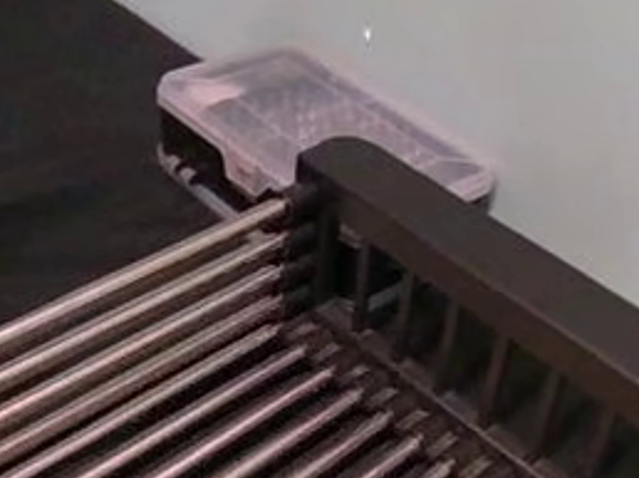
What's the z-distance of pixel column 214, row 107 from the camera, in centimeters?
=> Close to 48.3cm.
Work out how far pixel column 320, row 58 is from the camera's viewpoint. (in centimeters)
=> I'd estimate 53.9cm.
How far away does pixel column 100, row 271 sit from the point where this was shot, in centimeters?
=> Roughly 45.7cm from the viewpoint.
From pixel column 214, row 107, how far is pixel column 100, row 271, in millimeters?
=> Estimated: 95mm.
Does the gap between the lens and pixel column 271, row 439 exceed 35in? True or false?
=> False.
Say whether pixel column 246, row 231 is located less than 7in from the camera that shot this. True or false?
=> False.
